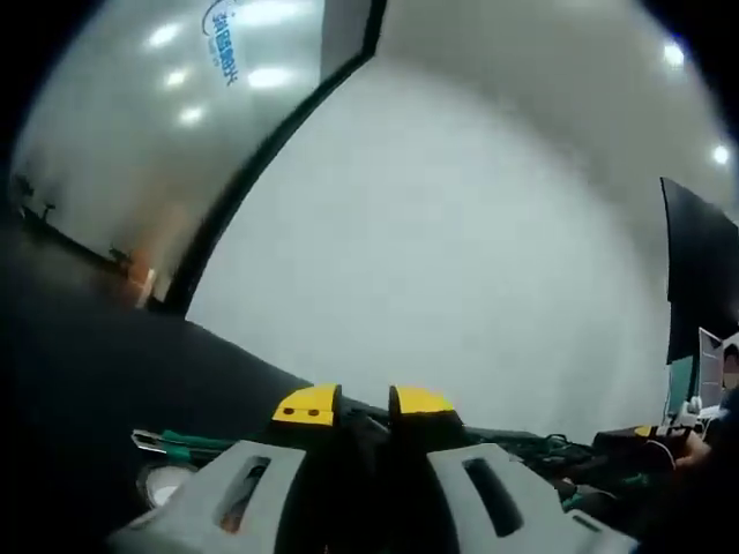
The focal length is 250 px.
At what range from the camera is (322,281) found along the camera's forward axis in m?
0.655

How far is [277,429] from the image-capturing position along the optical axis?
0.218 ft

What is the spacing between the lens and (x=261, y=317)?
23.60 inches

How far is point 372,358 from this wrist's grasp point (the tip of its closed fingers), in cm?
53.1

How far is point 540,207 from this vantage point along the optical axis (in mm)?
915

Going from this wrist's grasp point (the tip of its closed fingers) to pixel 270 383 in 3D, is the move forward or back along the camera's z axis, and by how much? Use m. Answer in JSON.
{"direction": "forward", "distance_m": 0.251}

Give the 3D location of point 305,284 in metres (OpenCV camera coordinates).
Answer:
(-0.185, 0.022, 0.643)

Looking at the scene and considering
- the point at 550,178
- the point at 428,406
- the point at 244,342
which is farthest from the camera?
the point at 550,178

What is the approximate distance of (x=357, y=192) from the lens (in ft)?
2.433

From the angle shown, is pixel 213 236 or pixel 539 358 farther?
pixel 539 358

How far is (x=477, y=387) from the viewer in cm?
65.8

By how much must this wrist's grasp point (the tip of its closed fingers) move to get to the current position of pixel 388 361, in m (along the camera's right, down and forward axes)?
(0.042, 0.181, 0.509)

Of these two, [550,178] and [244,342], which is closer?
[244,342]

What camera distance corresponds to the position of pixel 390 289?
2.244ft

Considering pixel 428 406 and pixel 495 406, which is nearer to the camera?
pixel 428 406

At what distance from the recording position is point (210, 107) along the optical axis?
36.6 centimetres

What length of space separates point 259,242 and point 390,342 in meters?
0.465

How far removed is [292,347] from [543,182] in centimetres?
132.9

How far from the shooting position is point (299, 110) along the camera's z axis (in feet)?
2.500

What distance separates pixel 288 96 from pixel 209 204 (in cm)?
45.9

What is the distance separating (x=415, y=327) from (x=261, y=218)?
1.804ft

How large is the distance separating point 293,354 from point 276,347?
0.164ft

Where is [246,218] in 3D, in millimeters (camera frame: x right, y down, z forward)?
(-384, -174, 653)

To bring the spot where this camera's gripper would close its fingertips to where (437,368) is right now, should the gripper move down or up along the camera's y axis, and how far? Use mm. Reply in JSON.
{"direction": "down", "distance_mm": 215}

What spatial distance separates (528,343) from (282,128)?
1180 mm

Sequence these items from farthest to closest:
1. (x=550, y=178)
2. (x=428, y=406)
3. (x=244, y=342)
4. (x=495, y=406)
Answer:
(x=550, y=178) > (x=495, y=406) > (x=244, y=342) > (x=428, y=406)

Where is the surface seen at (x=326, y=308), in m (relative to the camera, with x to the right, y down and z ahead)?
(-0.126, 0.086, 0.639)
